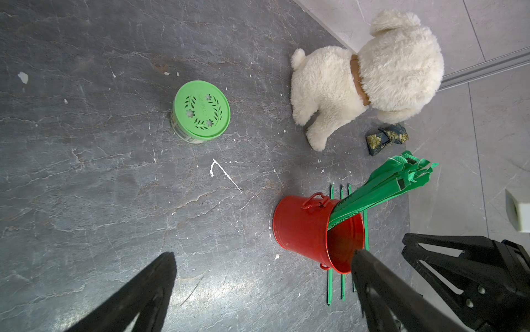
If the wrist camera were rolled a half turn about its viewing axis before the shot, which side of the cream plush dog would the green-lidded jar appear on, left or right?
Right.
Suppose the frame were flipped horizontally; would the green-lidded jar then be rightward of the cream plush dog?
Yes.
